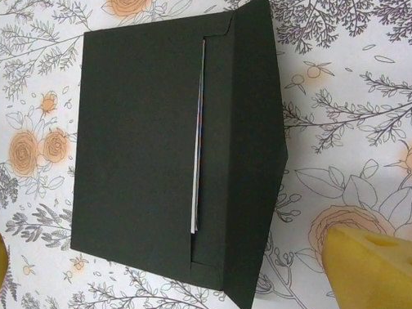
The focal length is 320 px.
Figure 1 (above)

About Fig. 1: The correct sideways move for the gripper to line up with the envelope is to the left.
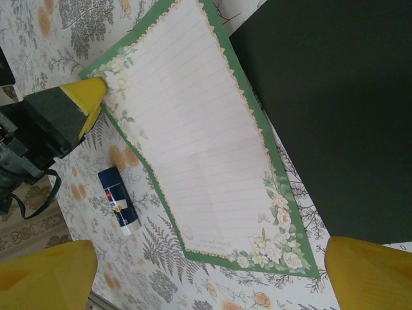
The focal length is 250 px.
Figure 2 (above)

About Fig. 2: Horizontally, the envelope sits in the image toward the right.
